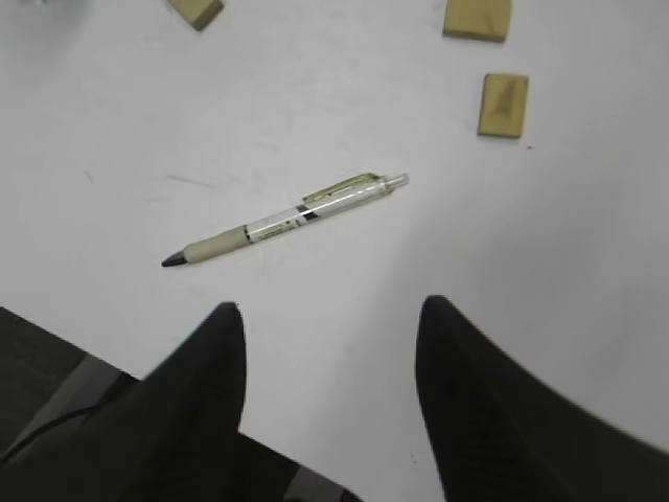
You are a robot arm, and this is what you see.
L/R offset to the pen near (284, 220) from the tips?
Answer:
Should be 2.3 cm left.
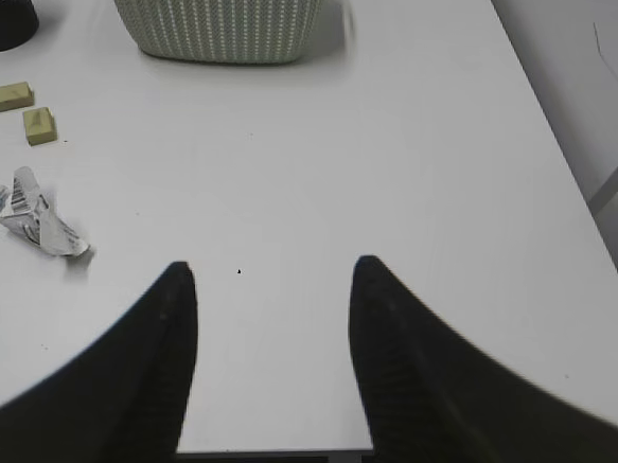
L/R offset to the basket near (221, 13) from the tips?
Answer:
Should be 4.0 cm left.
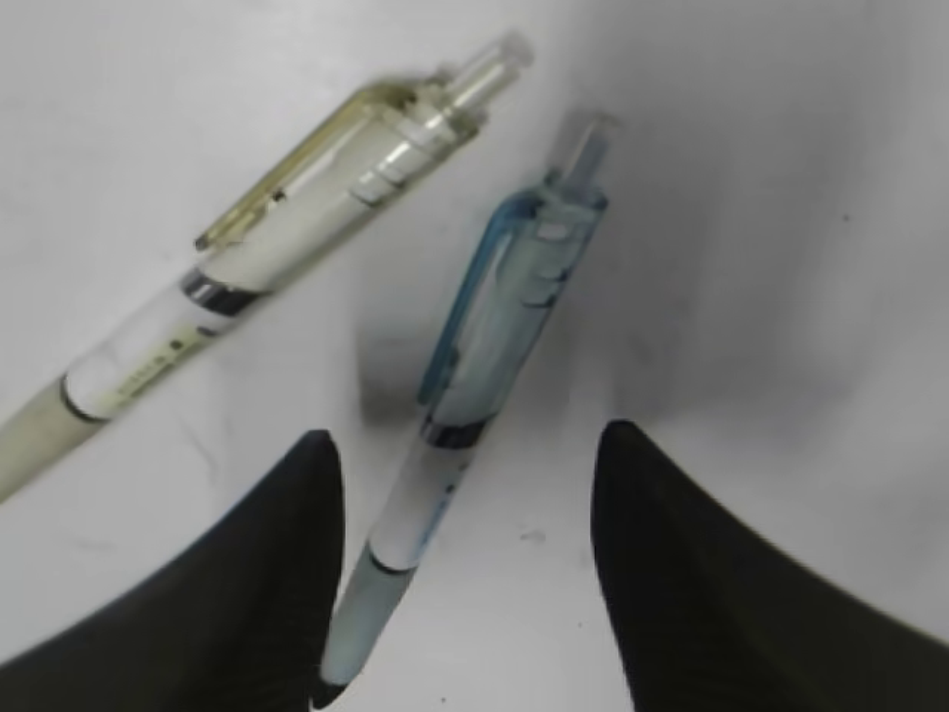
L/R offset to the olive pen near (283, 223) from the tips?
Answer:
Should be 2.8 cm left.
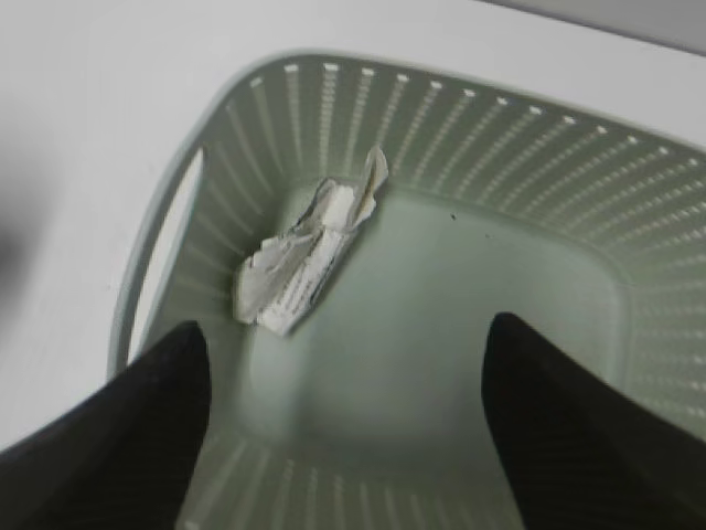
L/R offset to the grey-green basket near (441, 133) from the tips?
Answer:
Should be 3.4 cm right.
